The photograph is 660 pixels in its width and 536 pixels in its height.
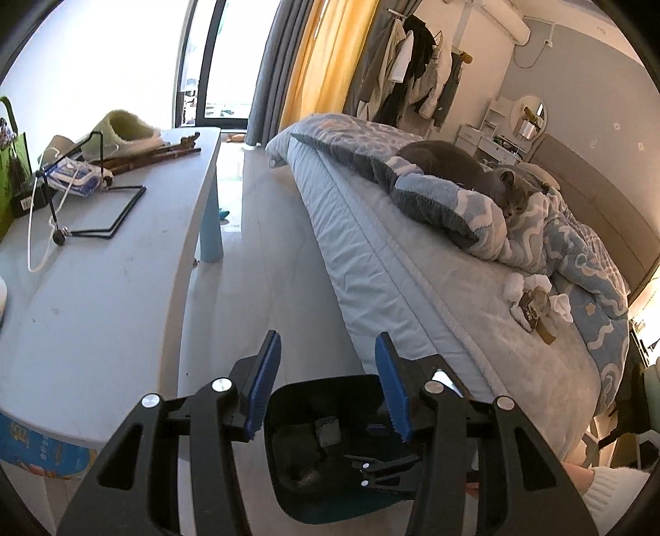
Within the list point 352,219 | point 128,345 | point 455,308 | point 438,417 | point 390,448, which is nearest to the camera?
point 438,417

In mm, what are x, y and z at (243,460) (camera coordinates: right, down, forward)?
(-193, 428, 439)

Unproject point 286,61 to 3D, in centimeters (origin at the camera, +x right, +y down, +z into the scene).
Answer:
(-27.5, -142.4, 124.7)

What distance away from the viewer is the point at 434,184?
39.3 centimetres

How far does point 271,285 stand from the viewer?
2.723ft

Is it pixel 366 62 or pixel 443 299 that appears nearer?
pixel 443 299

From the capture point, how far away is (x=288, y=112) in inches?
60.59

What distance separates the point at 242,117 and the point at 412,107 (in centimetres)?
150.5

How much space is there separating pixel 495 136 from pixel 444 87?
34.37 inches

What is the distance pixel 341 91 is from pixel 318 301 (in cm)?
161.6

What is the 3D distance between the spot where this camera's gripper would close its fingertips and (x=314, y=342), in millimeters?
611

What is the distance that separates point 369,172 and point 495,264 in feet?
1.12

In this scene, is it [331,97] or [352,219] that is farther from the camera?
[331,97]

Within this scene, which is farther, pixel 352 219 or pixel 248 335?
pixel 248 335

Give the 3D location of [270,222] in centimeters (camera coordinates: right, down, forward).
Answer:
(-25.0, -21.9, 107.0)

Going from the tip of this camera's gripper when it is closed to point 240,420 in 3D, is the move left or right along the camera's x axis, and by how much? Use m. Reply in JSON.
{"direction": "left", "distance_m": 0.027}

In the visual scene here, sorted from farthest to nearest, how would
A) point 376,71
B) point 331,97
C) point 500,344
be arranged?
point 331,97, point 376,71, point 500,344

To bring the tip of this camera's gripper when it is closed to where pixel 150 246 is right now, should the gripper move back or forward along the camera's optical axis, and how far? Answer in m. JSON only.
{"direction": "forward", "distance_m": 0.101}

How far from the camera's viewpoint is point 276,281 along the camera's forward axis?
84.5 cm

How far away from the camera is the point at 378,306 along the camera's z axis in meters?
0.45

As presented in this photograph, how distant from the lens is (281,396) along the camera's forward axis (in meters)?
0.34

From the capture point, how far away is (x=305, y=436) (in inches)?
19.56

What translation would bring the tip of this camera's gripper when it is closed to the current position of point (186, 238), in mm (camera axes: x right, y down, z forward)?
(-163, -75, 128)

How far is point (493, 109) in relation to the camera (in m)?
1.82

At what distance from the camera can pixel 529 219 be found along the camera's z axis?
46.1 cm

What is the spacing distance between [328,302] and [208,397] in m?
0.77

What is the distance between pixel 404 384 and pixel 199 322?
0.71m
